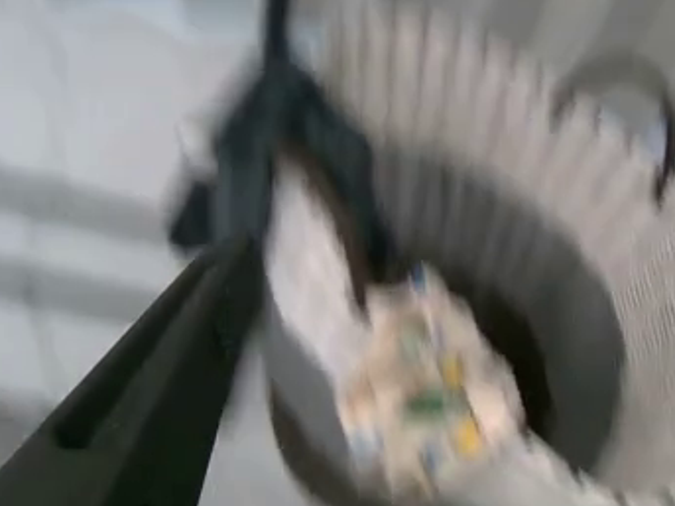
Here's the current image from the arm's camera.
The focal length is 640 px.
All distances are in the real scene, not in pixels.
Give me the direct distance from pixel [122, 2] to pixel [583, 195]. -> 101 centimetres.
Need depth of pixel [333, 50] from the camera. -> 62 centimetres.
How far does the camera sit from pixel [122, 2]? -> 128 centimetres.
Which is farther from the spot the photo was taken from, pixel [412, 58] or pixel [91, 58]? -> Pixel [91, 58].
